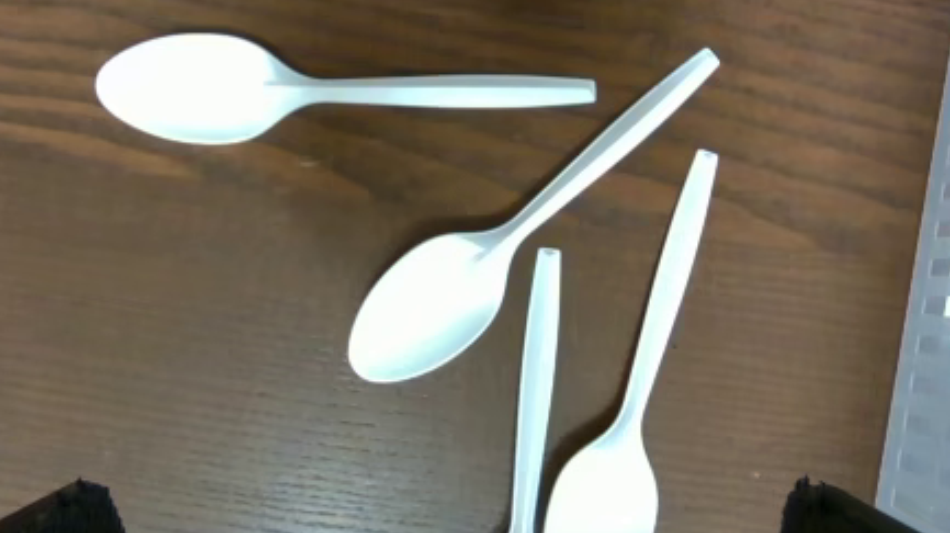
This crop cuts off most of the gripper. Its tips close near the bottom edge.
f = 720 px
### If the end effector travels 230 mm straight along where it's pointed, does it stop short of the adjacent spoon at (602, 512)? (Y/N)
N

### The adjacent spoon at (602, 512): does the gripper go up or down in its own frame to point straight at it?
down

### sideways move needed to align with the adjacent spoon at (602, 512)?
right by 55 mm

